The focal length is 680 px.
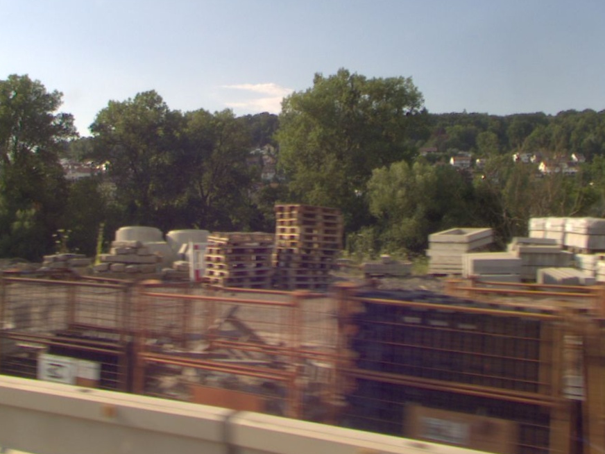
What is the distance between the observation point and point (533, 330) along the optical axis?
10541 millimetres

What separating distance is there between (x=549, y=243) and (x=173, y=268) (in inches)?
363

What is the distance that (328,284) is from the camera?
1497 centimetres

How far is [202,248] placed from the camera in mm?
15105

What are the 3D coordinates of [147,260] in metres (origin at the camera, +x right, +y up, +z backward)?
(-3.41, -0.71, -14.66)

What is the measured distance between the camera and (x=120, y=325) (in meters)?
9.40

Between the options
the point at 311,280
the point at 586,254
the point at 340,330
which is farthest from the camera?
the point at 586,254

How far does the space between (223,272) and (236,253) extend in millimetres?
924

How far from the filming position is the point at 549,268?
17.0 metres

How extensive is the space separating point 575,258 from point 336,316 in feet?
28.8

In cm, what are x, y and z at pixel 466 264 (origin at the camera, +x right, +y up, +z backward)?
(369, -81, -1612)

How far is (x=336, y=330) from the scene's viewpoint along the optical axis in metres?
9.71

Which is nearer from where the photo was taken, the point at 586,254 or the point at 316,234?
the point at 316,234

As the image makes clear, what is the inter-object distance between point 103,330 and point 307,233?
655 centimetres

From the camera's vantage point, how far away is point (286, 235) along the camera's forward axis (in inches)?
588

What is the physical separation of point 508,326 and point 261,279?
5.58 m

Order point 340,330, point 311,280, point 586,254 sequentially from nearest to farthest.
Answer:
point 340,330
point 311,280
point 586,254

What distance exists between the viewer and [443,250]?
1794 cm

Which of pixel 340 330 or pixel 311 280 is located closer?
pixel 340 330

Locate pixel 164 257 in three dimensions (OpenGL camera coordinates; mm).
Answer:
(-3438, -719, -16679)

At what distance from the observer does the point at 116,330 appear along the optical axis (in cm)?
900

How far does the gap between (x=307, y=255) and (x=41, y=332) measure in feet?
22.9

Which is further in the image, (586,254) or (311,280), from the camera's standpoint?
(586,254)
